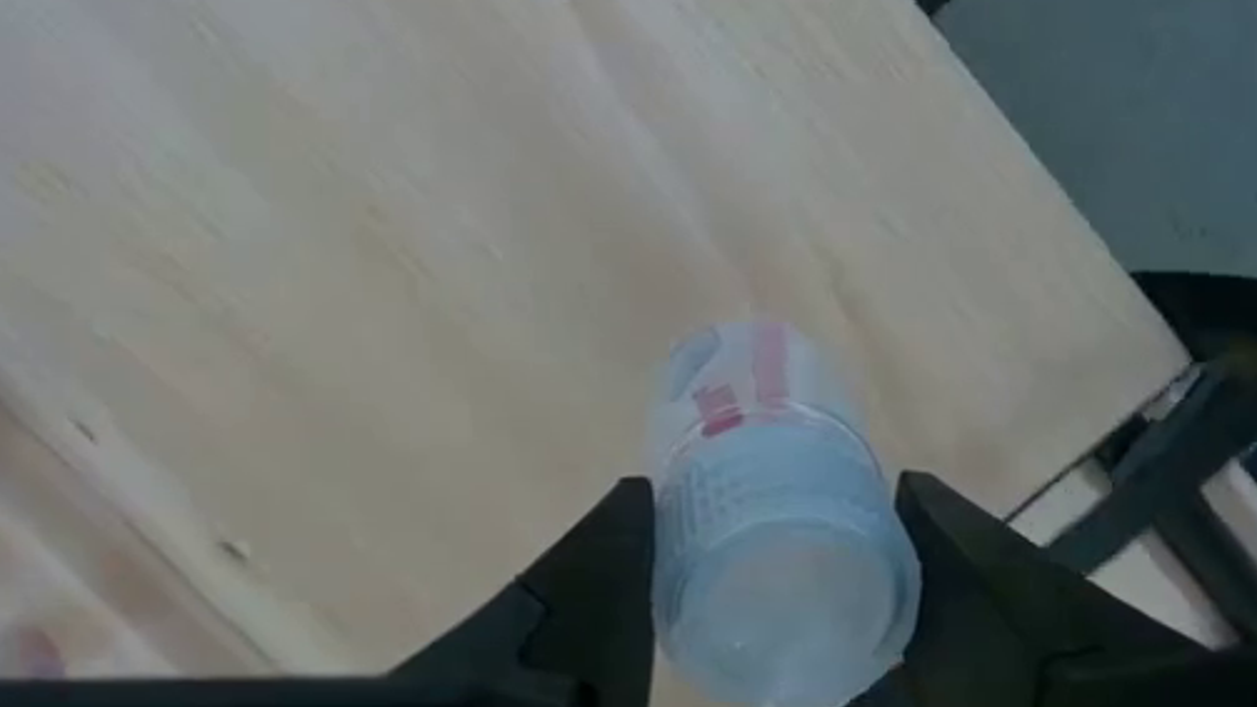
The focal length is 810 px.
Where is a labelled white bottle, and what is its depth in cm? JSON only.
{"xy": [783, 560], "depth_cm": 7.9}
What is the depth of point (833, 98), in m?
0.17
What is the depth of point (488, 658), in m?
0.06
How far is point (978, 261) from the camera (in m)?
0.17
